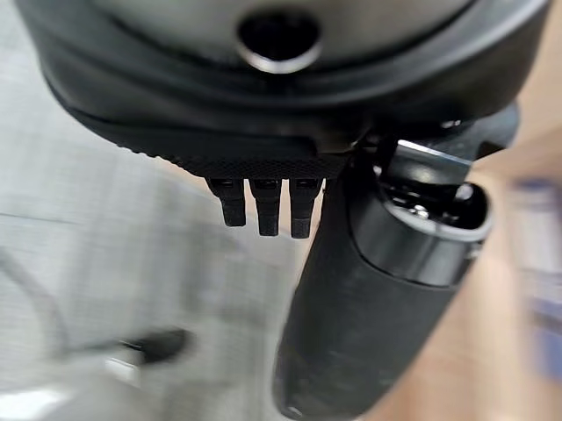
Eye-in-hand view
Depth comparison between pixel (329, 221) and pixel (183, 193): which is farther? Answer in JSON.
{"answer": "pixel (183, 193)"}

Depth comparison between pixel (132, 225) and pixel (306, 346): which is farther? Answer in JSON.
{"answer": "pixel (132, 225)"}

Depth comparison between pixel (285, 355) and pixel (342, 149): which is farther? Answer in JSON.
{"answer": "pixel (285, 355)"}

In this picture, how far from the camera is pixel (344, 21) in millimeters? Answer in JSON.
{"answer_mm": 39}

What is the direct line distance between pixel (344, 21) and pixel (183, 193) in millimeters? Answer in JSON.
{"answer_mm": 625}

